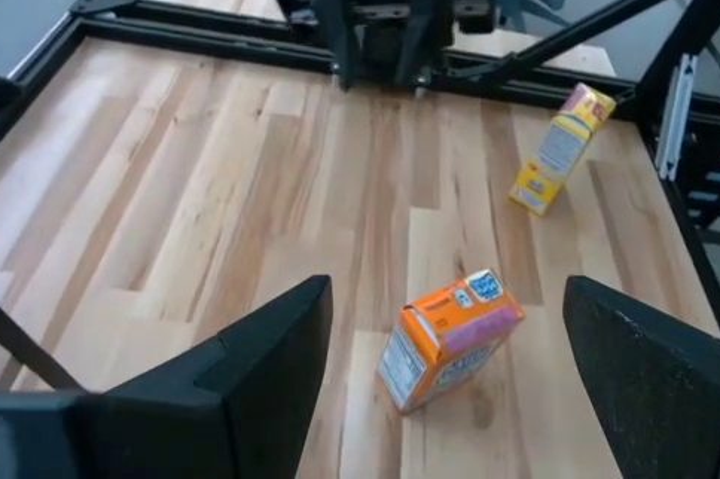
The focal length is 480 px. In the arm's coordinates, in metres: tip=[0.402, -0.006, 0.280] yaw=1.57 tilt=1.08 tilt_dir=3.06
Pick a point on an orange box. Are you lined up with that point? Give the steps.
Orange box: at (452, 328)
Where the gripper would land if lowered straight down: below the picture
Offset right in the picture: about 0.039 m
Offset up in the picture: about 0.085 m
Picture right, in the arm's axes = (cos(yaw), sin(yaw)) = (cos(1.57), sin(1.57)) = (0.001, 1.000)
Picture up, in the arm's axes = (-sin(yaw), cos(yaw)) = (-1.000, 0.001)
Move = offset right * picture right + offset up * picture up = 0.039 * (0.001, 1.000) + 0.085 * (-1.000, 0.001) = (-0.085, 0.039) m
Target = tip + move = (0.402, -0.006) + (-0.085, 0.039) = (0.317, 0.033) m
Length of the move = sqrt((-0.085)^2 + 0.039^2) = 0.094 m
Lined up (within 0.02 m)? 0.094 >= 0.02, so no
